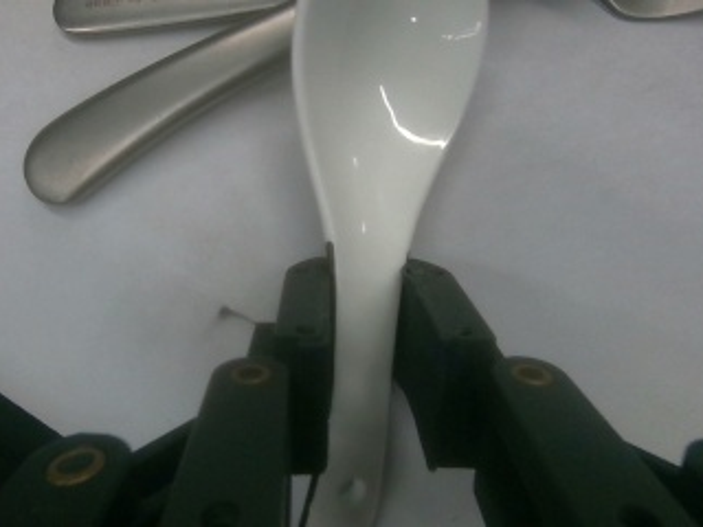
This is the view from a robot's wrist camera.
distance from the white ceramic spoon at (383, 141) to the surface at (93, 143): 6.9cm
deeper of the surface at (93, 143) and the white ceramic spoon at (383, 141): The surface at (93, 143)
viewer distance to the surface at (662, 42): 12.0cm
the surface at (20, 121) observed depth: 11.4cm
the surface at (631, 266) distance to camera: 11.5cm
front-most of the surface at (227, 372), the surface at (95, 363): The surface at (227, 372)
